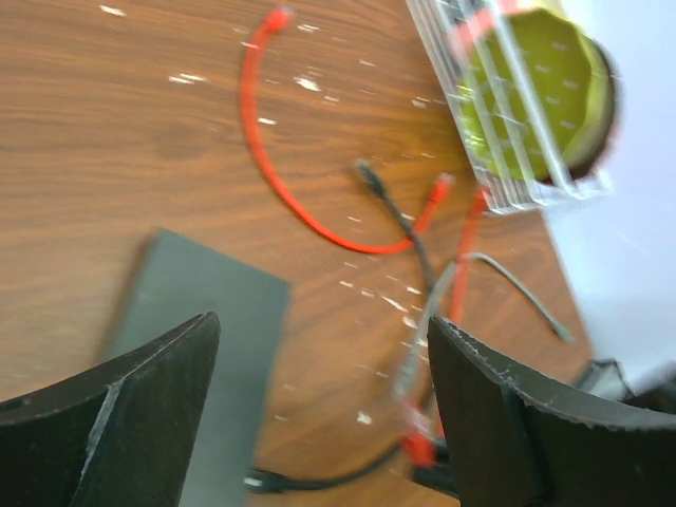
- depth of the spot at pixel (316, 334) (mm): 334
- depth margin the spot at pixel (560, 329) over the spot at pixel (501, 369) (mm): 528
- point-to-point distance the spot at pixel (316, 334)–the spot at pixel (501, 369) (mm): 249
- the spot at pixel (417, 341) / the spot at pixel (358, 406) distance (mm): 100
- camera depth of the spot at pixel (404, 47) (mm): 558
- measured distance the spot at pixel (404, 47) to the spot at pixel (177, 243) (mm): 450
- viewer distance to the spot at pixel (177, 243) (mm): 256
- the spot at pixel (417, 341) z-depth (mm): 409
